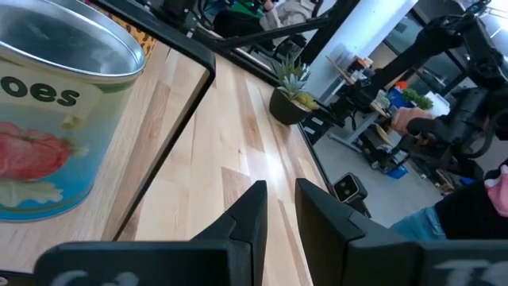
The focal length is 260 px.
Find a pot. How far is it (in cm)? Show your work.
Location: (286, 111)
Opposite edges: (270, 99), (300, 121)
Apparent size = √((300 - 270)² + (121 - 99)²) = 37 px
Actual size ≈ 8.6 cm
Depth = focal length · actual size / apparent size = 260 · 8.6 / 37 = 60.4 cm
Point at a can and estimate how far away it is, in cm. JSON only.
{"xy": [73, 60], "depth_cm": 10.3}
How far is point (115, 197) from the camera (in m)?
0.18
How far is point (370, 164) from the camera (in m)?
3.61
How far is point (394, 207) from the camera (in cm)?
289.1
